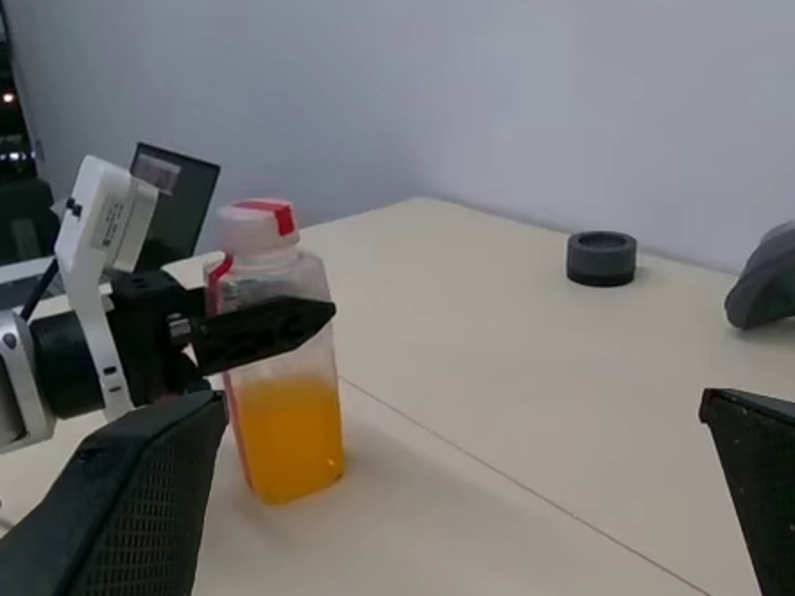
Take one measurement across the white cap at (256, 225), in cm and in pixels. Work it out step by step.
Actual span: about 3.8 cm
Endpoints: (217, 232), (295, 219)
Apparent span = sqrt((295 - 217)^2 + (232 - 219)^2) = 79 px
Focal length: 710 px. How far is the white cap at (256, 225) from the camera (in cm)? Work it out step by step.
Distance from the camera = focal length * actual span / apparent span = 710 * 3.8 / 79 = 34.2 cm
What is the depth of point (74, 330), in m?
0.310
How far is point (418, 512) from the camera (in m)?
0.375
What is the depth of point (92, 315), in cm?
29.8
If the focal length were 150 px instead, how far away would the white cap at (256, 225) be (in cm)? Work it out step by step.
Distance from the camera = focal length * actual span / apparent span = 150 * 3.8 / 79 = 7.2 cm
